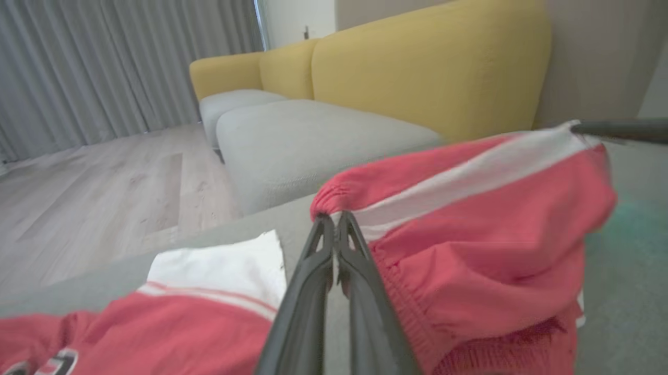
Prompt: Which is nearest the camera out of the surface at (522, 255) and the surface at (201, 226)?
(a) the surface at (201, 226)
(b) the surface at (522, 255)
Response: (b)

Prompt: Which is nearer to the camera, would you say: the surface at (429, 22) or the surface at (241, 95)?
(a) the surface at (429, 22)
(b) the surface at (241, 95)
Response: (a)

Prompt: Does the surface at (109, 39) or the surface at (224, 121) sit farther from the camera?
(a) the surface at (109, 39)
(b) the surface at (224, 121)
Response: (a)

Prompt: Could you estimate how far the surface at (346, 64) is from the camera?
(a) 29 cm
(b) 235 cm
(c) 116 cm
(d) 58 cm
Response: (c)

